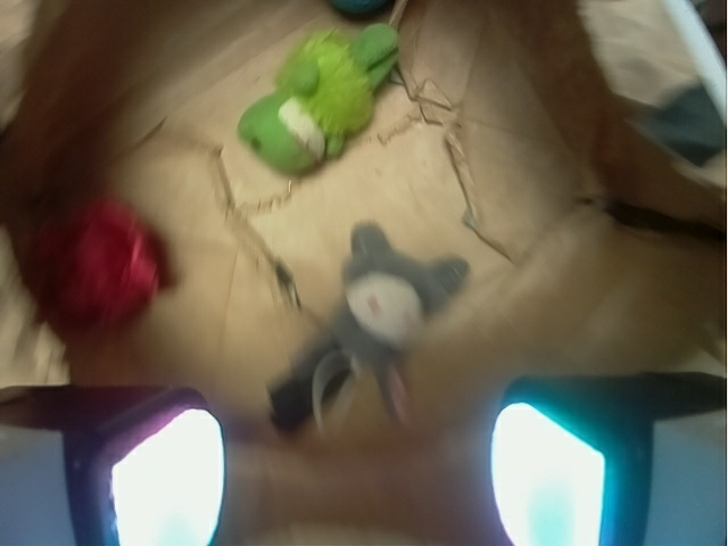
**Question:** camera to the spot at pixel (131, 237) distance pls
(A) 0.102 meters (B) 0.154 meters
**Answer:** B

